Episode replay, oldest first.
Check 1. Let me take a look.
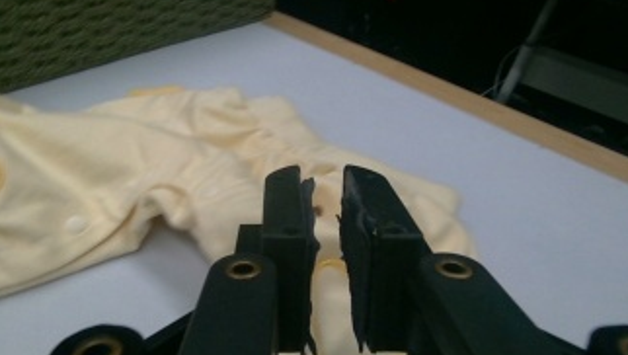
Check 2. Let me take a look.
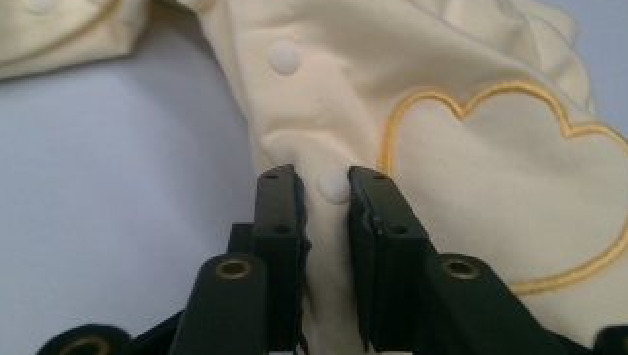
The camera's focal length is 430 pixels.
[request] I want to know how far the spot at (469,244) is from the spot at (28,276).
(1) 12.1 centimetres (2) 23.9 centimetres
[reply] 1
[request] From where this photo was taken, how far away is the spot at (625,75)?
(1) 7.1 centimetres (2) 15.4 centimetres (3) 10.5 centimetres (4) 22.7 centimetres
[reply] 4
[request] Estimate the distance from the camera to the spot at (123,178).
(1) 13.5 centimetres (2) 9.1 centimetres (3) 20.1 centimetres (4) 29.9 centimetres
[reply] 1
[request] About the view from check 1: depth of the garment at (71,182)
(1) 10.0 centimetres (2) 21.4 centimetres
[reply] 2
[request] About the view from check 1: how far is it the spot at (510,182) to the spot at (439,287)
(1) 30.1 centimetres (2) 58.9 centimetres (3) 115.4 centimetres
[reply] 1
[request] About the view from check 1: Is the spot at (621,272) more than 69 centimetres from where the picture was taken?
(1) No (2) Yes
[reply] 1
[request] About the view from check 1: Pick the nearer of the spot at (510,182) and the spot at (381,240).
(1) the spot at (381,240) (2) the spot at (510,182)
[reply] 1
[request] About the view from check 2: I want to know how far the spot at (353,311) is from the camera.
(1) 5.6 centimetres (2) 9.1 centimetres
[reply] 2
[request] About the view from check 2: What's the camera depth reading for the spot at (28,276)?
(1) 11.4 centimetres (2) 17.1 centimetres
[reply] 1
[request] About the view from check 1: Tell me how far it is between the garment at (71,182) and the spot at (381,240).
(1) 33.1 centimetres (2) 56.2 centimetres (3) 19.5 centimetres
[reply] 3
